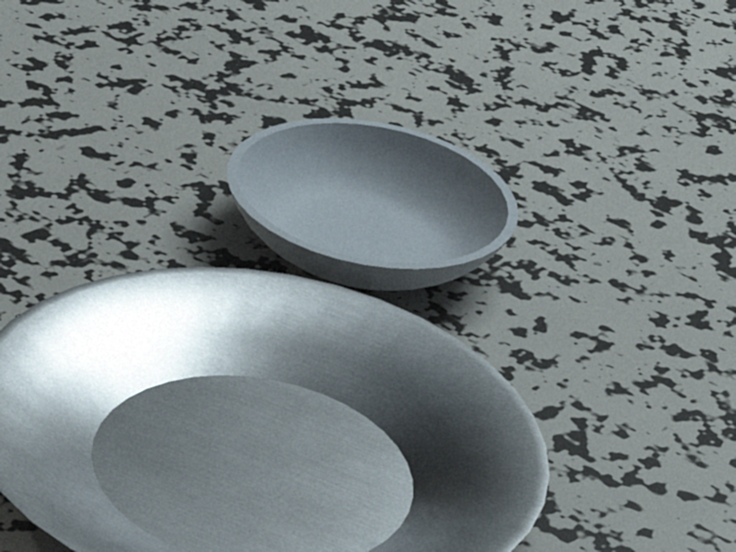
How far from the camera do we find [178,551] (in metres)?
0.609

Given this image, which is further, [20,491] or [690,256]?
[690,256]

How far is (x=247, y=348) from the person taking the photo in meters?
0.685

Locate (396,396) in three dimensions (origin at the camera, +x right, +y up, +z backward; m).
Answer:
(0.008, -0.032, -0.676)

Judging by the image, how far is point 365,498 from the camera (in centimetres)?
64.3

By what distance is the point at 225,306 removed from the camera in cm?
69.1

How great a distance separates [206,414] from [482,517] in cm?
8.2

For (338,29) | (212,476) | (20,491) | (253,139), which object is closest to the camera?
(20,491)

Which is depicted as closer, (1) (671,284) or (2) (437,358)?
(2) (437,358)

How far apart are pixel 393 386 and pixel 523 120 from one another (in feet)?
0.624

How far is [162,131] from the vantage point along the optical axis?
0.798 meters

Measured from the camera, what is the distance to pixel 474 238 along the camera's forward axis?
75.3cm

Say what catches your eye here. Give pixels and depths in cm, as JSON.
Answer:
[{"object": "bowl", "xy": [371, 202], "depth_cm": 77.2}]

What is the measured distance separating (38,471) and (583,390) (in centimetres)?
16.9

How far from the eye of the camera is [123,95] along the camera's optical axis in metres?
0.814

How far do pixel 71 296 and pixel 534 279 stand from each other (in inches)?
5.98

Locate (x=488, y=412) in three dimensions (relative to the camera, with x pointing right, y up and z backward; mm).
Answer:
(31, -36, -665)

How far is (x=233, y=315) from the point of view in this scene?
690 mm
